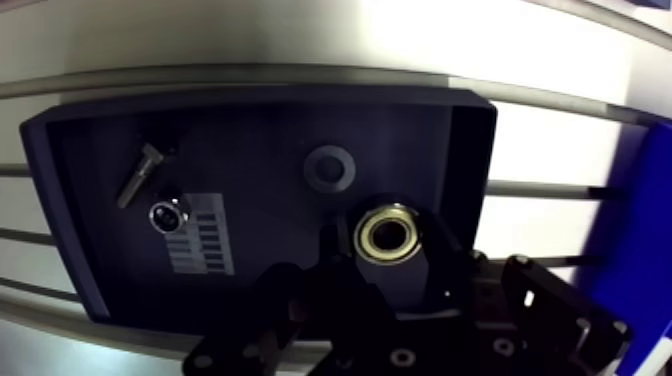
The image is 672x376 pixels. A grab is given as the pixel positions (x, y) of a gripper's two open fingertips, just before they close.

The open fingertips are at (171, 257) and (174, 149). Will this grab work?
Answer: No

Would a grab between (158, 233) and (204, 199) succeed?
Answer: Yes

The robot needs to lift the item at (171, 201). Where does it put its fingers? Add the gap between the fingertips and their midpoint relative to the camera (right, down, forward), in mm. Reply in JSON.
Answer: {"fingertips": [[138, 221], [212, 197]], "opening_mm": 46, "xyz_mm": [-73, 9, 180]}

